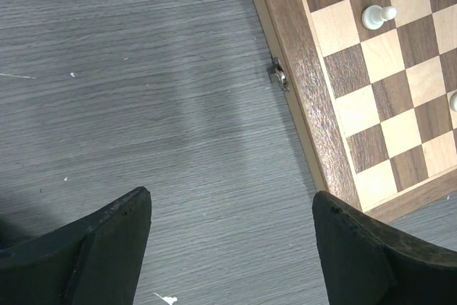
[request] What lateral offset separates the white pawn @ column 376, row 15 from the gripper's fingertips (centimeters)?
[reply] Right by 9.8 cm.
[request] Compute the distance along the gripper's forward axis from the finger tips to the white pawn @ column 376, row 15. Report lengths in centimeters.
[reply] 13.3 cm.
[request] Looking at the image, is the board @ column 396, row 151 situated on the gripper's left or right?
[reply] Right.
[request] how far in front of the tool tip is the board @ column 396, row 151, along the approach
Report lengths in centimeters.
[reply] 8.4 cm.
